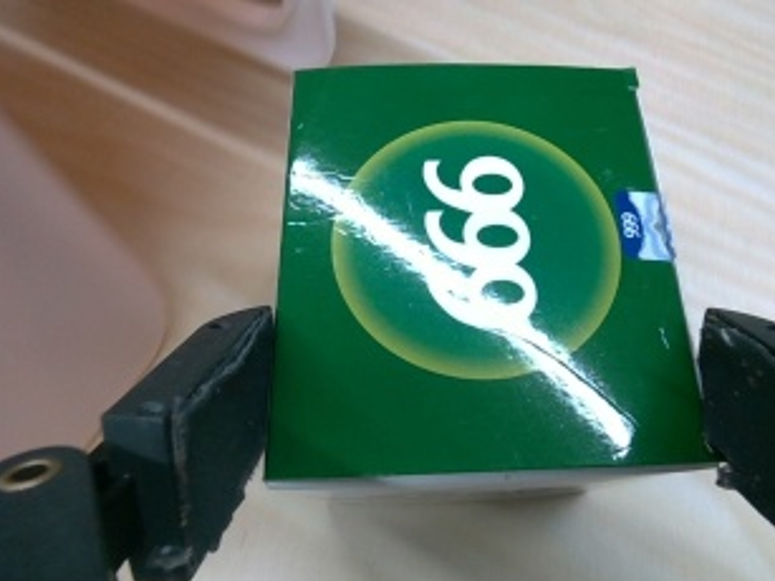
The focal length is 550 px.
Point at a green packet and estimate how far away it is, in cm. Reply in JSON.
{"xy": [483, 370], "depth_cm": 9.2}
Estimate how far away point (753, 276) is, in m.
0.189
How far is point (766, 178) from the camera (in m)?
0.206
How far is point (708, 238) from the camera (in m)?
0.195
